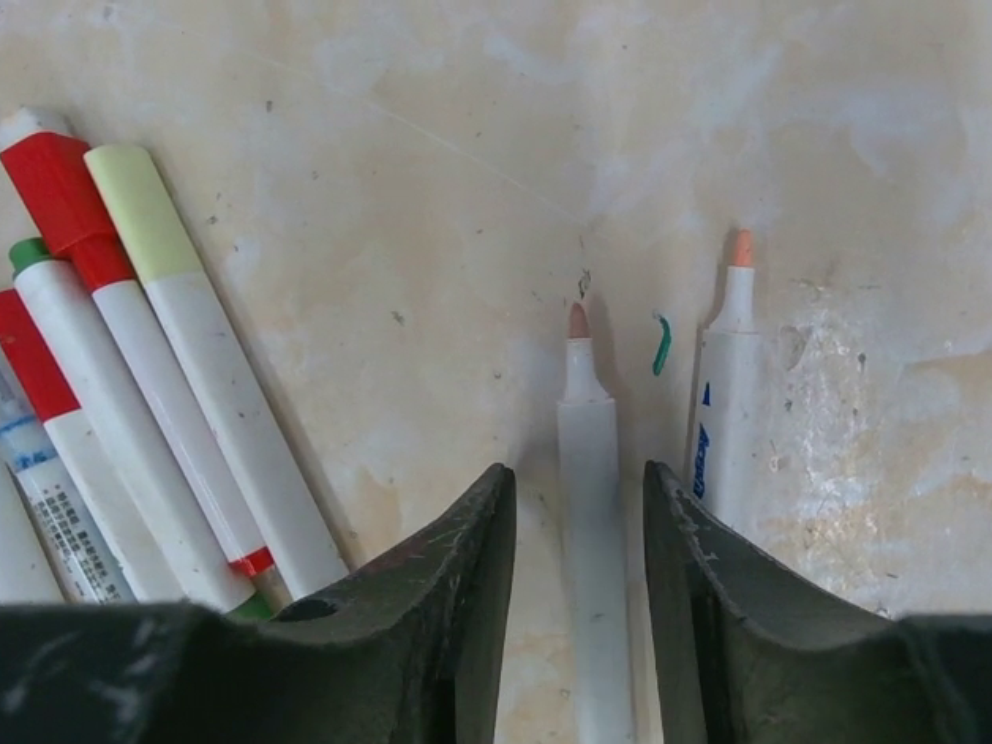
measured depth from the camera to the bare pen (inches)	5.9
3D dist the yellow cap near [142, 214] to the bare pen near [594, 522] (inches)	4.7
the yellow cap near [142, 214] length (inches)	1.2
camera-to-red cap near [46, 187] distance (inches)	5.6
